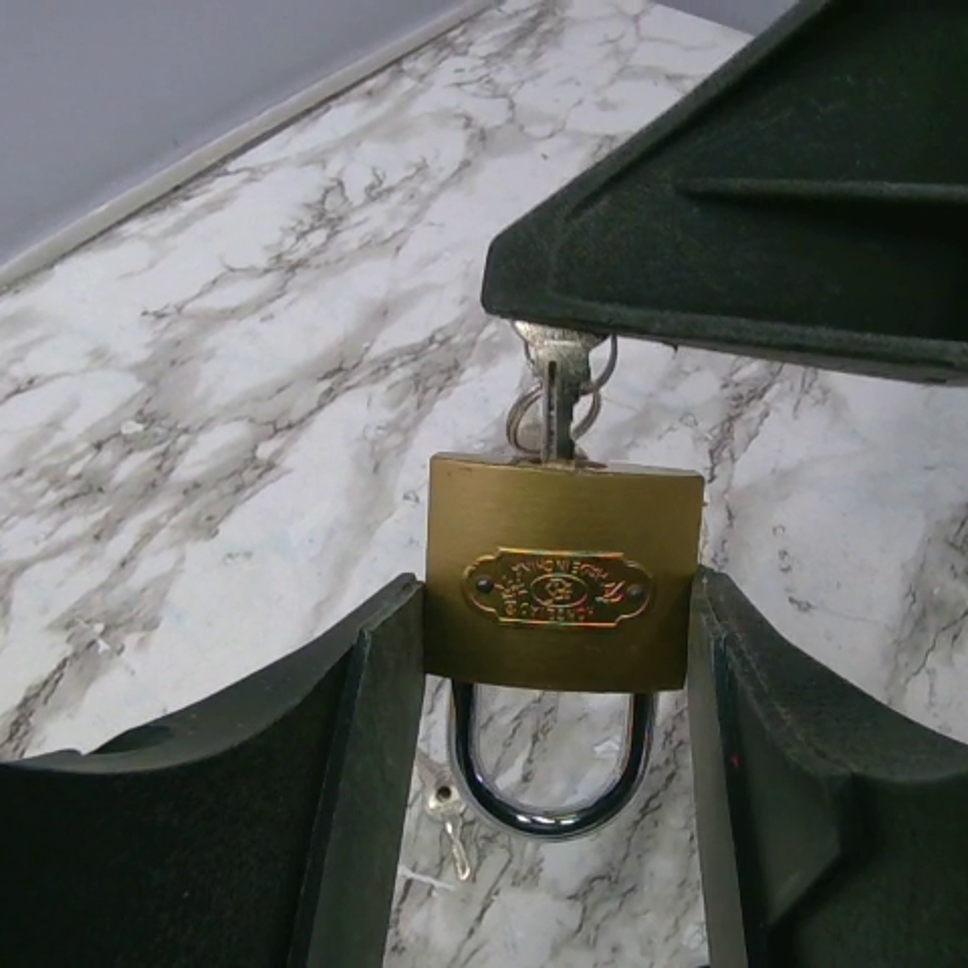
**Question:** Is the large brass padlock located at x=559, y=559's width under 8 centimeters?
A: Yes
B: No
**Answer:** A: Yes

